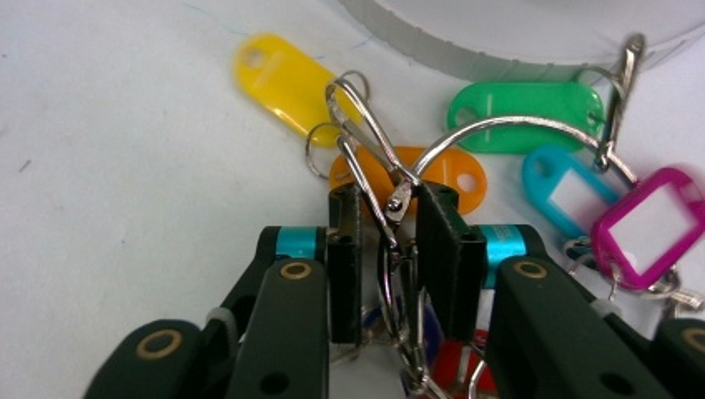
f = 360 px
If you stretched a string from the spot at (697, 167) straight to the spot at (461, 313), how long would it be?
1: 0.182 m
2: 0.031 m
3: 0.101 m
4: 0.056 m
=> 3
Let me check the distance from the spot at (198, 85) to the spot at (611, 60).
1: 0.407 m
2: 0.129 m
3: 0.229 m
4: 0.722 m
=> 2
Find the depth of the spot at (198, 85).
1: 0.028 m
2: 0.058 m
3: 0.013 m
4: 0.121 m
=> 4
Range to the spot at (461, 313)?
1: 0.074 m
2: 0.034 m
=> 1
what is distance of the spot at (611, 60) to the camera
1: 0.107 m
2: 0.188 m
=> 1
The spot at (697, 167): more than 0.066 m from the lens or not?
1: No
2: Yes
=> 2
Tell me how far into the scene the spot at (376, 83) sits, measured from the camera.
1: 0.120 m
2: 0.253 m
3: 1.135 m
4: 0.536 m
=> 1
